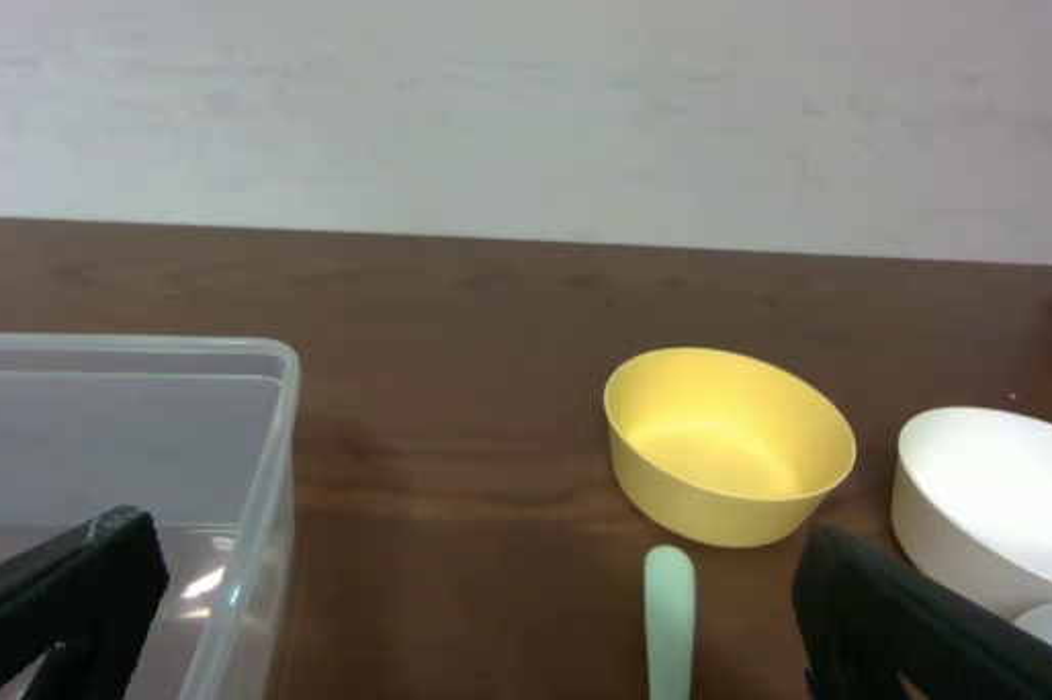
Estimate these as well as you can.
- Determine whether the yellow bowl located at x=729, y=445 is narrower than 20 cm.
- Yes.
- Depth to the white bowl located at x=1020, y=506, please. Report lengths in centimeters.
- Its depth is about 33.1 cm.
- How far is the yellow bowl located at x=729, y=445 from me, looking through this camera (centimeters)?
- The depth is 37.9 cm.
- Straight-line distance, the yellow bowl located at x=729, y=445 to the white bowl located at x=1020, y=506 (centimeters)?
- That's roughly 13.9 cm.
